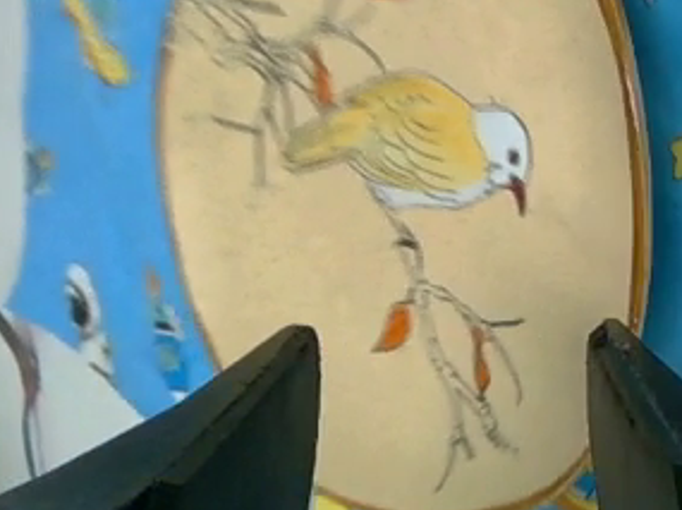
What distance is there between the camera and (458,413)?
0.846 feet

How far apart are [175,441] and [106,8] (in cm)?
32.4

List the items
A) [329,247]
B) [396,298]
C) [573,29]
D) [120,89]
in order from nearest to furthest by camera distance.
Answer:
[573,29], [396,298], [329,247], [120,89]

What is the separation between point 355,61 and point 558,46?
7.9cm

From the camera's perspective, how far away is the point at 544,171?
223 millimetres

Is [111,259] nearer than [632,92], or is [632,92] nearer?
[632,92]

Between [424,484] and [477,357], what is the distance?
0.132 ft

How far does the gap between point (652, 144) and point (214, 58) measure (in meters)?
0.164

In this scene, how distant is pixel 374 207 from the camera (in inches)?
10.91

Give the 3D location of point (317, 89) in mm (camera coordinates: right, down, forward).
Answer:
(-7, -50, 290)

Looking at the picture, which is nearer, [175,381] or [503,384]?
[503,384]

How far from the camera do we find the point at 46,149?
47.2 centimetres

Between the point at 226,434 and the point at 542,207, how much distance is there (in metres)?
0.141

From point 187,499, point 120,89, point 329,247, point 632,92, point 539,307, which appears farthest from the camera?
point 120,89

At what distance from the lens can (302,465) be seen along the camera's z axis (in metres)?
0.139

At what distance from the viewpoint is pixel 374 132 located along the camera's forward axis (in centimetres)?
27.2

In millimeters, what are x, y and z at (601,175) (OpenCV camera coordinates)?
(58, -17, 203)

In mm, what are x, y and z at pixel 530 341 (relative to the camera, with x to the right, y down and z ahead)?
(48, 22, 235)

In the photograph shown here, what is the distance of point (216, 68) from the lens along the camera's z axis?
1.053 ft

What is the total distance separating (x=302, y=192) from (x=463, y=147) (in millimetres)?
73

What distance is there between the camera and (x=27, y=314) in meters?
0.524

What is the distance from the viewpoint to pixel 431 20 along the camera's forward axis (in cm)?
24.8

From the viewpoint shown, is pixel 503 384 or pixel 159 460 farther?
pixel 503 384
